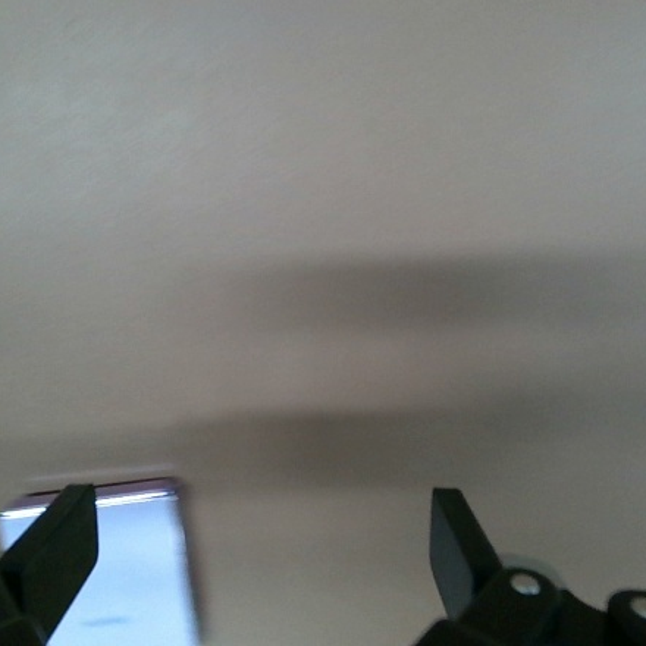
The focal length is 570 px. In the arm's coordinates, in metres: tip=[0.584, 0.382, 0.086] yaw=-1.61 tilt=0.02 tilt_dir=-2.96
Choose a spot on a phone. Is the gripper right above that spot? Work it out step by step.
Phone: pixel (135, 598)
Going straight down, the gripper lands at: (280, 402)
Error right in the picture ≈ -0.064 m
Error up in the picture ≈ -0.083 m
Picture right, in the arm's axes = (cos(yaw), sin(yaw)) = (cos(-1.61), sin(-1.61)) = (-0.039, -0.999)
Picture up, in the arm's axes = (-sin(yaw), cos(yaw)) = (0.999, -0.039)
Move = error right × picture right + error up × picture up = -0.064 × (-0.039, -0.999) + (-0.083) × (0.999, -0.039) = (-0.080, 0.067) m
New position = tip + move = (0.584, 0.382) + (-0.080, 0.067) = (0.504, 0.449) m
Distance to move = √((-0.080)² + 0.067²) = 0.104 m
Lined up (within 0.02 m)? 0.104 ≥ 0.02, so no
